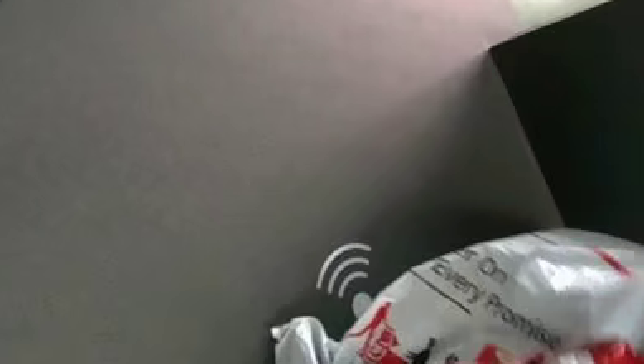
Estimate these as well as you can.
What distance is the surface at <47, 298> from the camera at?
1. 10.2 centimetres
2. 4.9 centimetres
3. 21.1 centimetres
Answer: 3
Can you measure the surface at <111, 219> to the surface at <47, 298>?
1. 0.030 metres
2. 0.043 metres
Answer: 1
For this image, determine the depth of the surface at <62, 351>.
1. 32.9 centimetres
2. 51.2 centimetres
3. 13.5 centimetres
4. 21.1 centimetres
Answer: 4
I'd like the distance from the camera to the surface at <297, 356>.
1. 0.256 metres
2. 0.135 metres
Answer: 1
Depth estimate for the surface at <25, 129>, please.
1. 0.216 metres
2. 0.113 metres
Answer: 1
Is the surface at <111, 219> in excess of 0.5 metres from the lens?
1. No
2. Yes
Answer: 1
